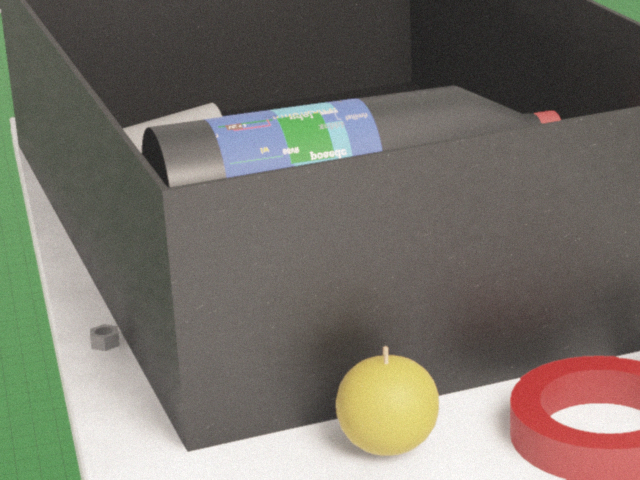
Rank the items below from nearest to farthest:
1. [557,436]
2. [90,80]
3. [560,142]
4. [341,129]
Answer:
1. [557,436]
2. [560,142]
3. [341,129]
4. [90,80]

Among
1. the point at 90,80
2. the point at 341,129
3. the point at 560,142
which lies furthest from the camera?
the point at 90,80

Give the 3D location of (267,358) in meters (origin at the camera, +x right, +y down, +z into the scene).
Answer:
(-0.032, 0.071, 0.951)

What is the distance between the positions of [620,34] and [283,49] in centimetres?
44.2

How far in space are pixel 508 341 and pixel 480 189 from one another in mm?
109

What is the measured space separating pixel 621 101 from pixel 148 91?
49.9 centimetres

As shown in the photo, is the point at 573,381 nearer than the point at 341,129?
Yes

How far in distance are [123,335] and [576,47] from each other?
42.5 cm

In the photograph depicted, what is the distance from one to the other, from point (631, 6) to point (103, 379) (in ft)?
14.414

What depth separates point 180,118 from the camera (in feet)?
4.264

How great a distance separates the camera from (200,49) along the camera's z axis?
4.922ft

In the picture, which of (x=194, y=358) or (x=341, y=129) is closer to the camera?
(x=194, y=358)

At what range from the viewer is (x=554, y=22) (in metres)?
1.268

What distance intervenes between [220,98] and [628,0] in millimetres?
3958

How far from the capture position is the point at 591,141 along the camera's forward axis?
3.192 ft

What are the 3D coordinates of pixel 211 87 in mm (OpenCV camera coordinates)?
(-104, -146, 1518)

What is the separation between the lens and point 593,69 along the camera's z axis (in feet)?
4.003

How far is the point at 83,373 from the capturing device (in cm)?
105.6

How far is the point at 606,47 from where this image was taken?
119.4cm

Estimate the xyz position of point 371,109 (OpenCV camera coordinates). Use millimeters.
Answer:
(37, -93, 1132)

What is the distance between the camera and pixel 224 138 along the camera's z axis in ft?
3.585

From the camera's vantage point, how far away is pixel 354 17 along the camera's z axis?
1.542 metres

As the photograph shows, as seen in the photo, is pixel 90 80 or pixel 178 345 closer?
pixel 178 345
